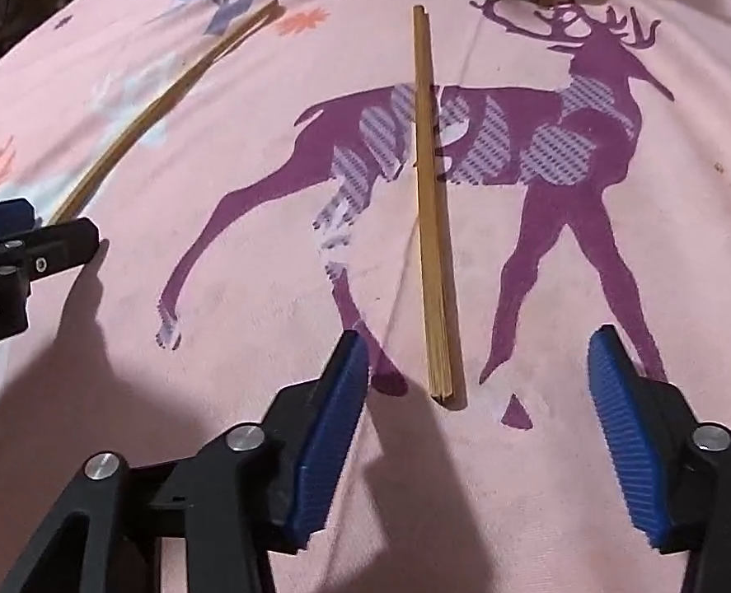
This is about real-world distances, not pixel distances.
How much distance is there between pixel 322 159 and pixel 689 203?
0.135 meters

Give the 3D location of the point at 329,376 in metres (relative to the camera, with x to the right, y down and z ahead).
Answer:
(-0.008, 0.017, 0.105)

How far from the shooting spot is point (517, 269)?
0.145 m

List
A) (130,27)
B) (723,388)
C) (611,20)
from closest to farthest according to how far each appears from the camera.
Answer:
1. (723,388)
2. (611,20)
3. (130,27)

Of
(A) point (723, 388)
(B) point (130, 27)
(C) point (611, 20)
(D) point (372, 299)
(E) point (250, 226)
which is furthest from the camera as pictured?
(B) point (130, 27)

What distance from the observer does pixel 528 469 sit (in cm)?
11.5

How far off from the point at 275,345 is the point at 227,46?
0.648 feet

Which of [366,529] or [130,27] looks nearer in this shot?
[366,529]

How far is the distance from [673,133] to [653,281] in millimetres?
68

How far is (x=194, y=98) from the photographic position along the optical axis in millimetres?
237

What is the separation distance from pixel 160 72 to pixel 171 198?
118mm

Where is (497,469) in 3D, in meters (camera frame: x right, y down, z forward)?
(0.030, 0.044, 0.118)

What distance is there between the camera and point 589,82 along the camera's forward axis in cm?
18.1

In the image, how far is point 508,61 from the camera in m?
0.201

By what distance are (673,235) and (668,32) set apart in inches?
5.02

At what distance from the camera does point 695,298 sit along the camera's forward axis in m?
0.123

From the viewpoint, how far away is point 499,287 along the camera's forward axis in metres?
0.144

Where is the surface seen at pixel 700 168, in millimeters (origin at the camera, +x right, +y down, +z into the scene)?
(115, -42, 143)

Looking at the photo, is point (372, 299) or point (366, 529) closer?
point (366, 529)

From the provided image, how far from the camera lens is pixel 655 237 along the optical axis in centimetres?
13.7

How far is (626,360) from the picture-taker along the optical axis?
0.096 m

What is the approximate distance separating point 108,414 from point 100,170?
0.129 m

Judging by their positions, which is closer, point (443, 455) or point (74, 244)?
point (443, 455)
